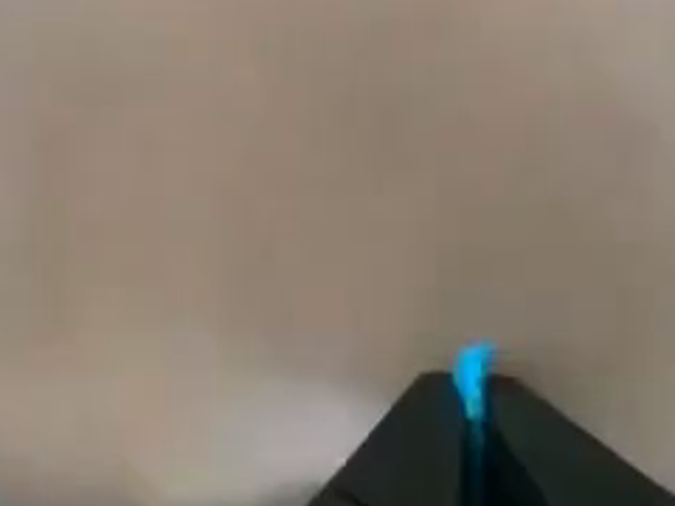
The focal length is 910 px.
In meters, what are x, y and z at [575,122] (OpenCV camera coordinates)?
(0.027, -0.015, 0.102)

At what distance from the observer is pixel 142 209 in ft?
0.361

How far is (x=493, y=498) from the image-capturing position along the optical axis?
8.6 cm

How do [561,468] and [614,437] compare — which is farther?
[614,437]

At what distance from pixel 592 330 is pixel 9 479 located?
0.078 metres

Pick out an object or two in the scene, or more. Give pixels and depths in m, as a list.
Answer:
- teal-blue towel (471, 372): 0.108 m

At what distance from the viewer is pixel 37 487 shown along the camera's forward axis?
12.3 cm

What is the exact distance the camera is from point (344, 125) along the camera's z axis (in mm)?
105

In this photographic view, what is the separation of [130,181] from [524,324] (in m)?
0.050

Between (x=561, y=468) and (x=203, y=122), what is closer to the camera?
(x=561, y=468)

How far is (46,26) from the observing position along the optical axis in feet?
0.345

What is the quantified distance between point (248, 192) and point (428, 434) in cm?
3.8

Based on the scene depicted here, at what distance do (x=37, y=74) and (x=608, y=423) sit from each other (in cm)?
8.0

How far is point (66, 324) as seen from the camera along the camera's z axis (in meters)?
0.115

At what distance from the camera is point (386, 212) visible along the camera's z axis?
0.351ft

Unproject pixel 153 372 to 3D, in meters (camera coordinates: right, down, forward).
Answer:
(-0.023, 0.015, 0.116)

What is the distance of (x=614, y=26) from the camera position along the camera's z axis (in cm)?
9.8
